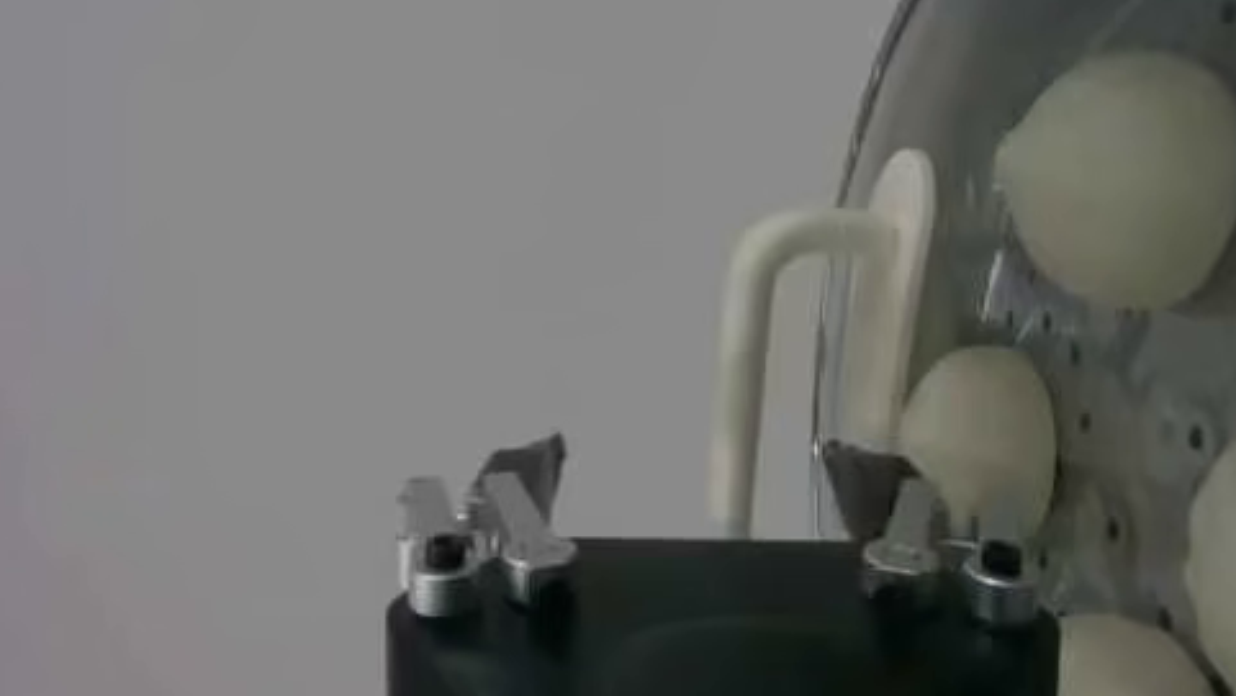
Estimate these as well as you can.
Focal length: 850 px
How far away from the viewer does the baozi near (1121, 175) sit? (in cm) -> Approx. 23.7 centimetres.
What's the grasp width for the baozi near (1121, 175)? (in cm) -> Approx. 6.5 centimetres.
